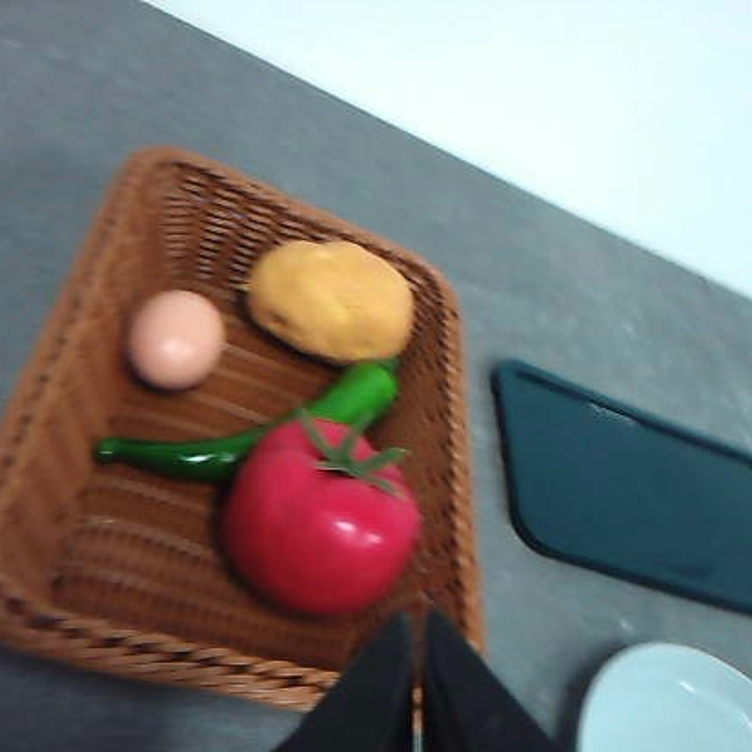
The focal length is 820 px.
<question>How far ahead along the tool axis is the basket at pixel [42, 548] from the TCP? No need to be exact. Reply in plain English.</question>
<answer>Depth-wise, along the approach, the basket at pixel [42, 548] lies in front of the fingers by 0.17 metres.</answer>
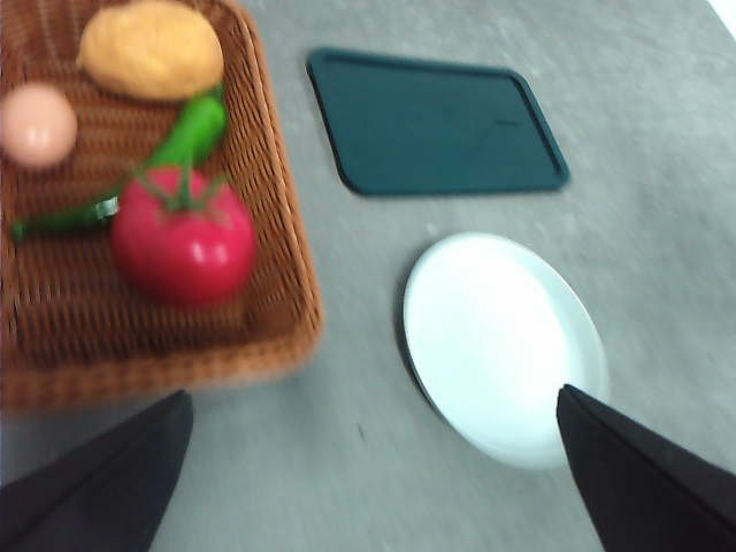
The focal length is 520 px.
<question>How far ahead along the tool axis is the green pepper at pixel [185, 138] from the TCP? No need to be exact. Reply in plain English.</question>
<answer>Depth-wise, along the approach, the green pepper at pixel [185, 138] lies in front of the fingers by 0.26 metres.</answer>
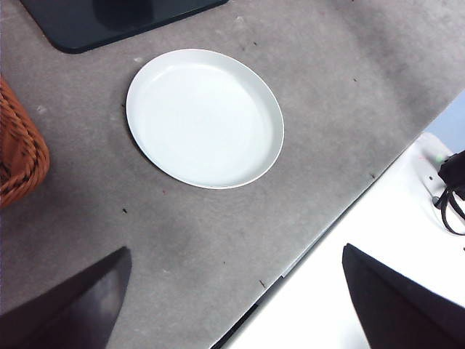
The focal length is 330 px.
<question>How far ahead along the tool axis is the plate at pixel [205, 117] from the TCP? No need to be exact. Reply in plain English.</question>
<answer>Depth-wise, along the approach, the plate at pixel [205, 117] lies in front of the fingers by 0.29 metres.</answer>
